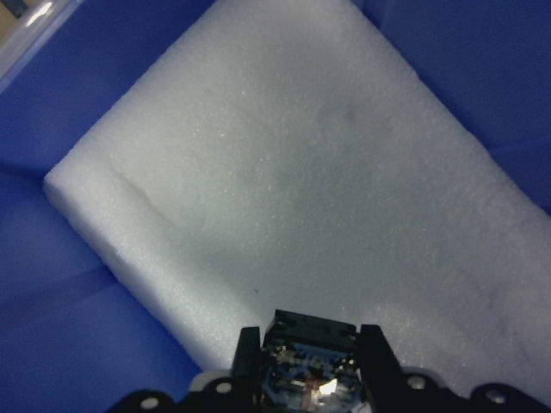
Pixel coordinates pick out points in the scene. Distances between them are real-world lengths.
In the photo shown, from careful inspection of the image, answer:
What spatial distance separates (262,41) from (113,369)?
154 millimetres

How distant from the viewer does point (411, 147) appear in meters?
0.179

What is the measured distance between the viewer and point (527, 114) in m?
0.133

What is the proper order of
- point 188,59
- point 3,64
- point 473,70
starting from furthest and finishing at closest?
1. point 188,59
2. point 3,64
3. point 473,70

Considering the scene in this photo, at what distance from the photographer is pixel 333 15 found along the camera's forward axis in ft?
0.591

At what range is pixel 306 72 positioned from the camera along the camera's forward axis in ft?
0.601

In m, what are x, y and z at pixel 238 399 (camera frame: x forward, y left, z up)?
(0.107, 0.010, -0.051)

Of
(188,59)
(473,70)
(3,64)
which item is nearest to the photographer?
(473,70)

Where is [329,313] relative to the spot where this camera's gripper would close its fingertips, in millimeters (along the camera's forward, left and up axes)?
(25, -12, 8)

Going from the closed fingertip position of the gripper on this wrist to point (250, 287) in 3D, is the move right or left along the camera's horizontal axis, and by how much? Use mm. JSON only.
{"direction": "left", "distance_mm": 26}

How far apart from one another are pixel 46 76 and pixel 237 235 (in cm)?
10.7

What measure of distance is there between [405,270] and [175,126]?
127mm

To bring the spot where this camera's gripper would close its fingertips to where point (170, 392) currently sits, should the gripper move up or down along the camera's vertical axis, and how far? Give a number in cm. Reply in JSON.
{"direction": "down", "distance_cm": 2.1}

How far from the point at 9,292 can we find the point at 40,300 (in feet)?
0.039

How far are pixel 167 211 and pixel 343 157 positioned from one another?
87 mm

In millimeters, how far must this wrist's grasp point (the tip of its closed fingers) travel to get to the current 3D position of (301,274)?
37

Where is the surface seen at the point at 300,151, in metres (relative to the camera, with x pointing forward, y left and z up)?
(0.185, -0.010, 0.026)

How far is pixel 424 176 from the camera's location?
17.9cm

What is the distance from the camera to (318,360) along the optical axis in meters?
0.130

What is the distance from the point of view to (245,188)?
0.189 meters

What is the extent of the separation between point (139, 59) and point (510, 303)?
202mm

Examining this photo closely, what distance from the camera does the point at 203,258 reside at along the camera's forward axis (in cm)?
19.2

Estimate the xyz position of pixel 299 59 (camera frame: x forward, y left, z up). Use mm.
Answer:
(183, -10, 68)

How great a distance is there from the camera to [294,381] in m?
0.118

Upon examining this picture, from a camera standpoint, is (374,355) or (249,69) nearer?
(374,355)

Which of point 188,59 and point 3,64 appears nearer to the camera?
point 3,64

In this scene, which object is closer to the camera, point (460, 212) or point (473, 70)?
point (473, 70)
